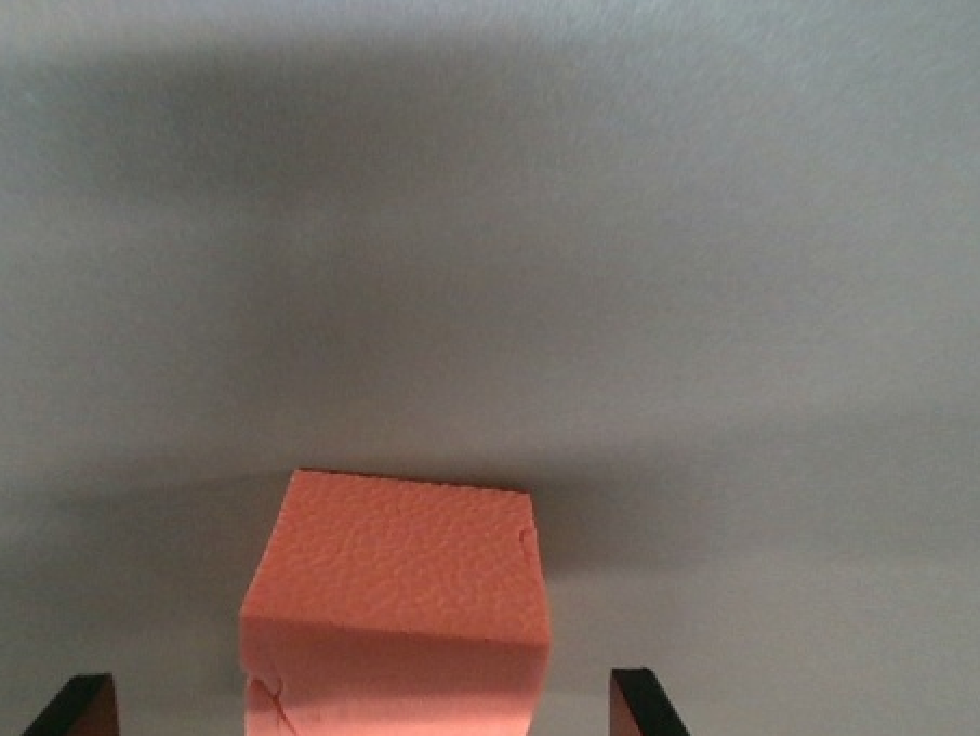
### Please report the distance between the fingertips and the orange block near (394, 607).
The fingertips are 1.7 centimeters from the orange block near (394, 607).

